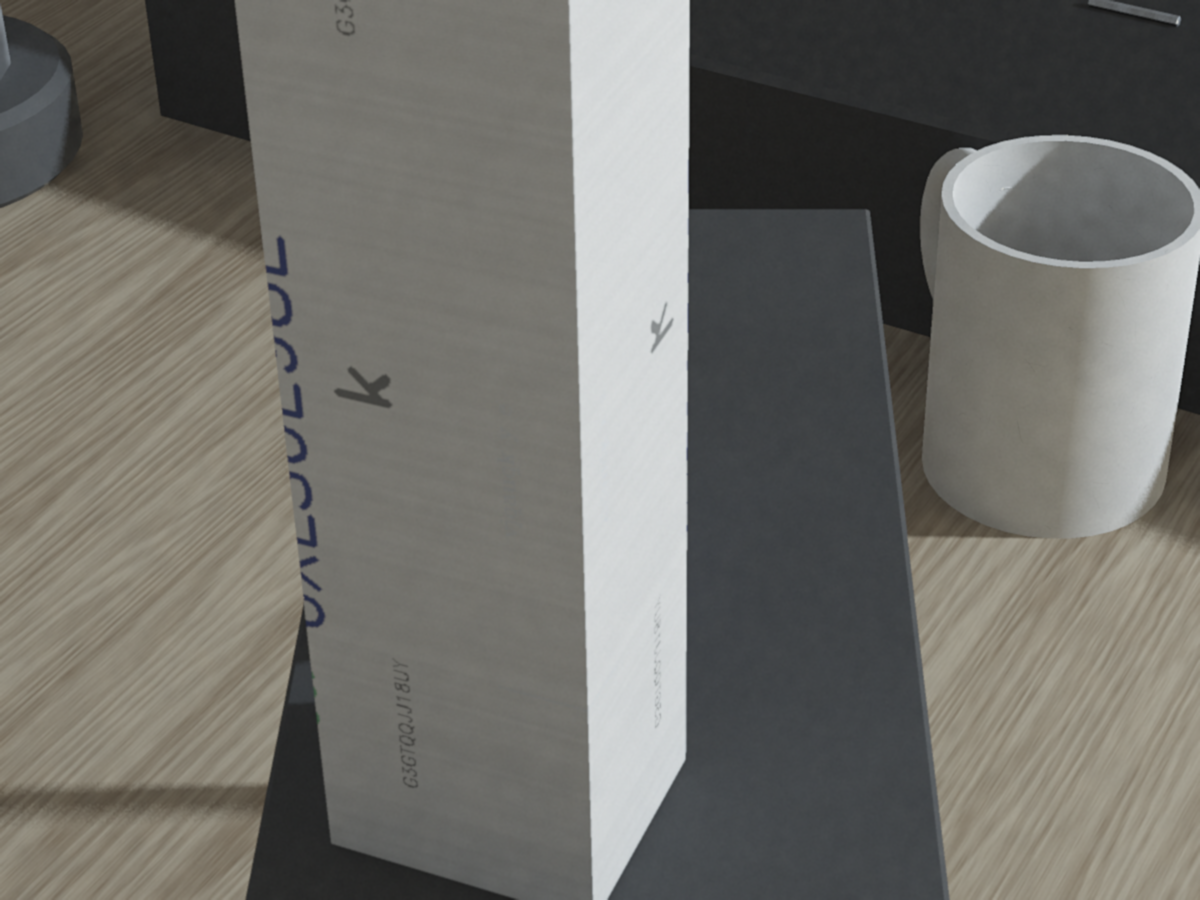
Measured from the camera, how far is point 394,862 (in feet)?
1.27

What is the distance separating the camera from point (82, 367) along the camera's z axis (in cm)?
77.7

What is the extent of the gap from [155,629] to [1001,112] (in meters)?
0.39

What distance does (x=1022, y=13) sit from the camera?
96.0cm

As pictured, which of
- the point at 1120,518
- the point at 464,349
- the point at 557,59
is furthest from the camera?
the point at 1120,518

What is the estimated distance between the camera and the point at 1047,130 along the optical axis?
34.81 inches

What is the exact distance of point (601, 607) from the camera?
0.34 metres

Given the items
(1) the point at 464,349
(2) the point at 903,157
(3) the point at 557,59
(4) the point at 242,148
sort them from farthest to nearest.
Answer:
(4) the point at 242,148 → (2) the point at 903,157 → (1) the point at 464,349 → (3) the point at 557,59

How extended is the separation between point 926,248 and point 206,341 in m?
0.23

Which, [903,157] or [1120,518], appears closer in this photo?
[1120,518]

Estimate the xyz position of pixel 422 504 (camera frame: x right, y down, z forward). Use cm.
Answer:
(-2.4, 0.8, 33.8)

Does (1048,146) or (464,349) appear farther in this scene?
(1048,146)

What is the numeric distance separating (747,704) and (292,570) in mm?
300

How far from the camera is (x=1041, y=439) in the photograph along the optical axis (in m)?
0.68

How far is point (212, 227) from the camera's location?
2.773ft

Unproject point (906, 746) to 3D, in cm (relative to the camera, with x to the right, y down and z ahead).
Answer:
(5.1, 4.9, 40.5)

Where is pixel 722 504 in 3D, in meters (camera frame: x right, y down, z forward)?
(0.023, 0.010, 0.459)

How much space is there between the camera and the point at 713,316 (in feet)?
1.68

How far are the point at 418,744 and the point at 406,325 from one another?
0.08 meters

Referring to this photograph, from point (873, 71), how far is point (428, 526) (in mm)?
616

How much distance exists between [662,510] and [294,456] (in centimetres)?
5.5

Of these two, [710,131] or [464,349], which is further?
[710,131]

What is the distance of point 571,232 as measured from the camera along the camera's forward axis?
30.2 cm
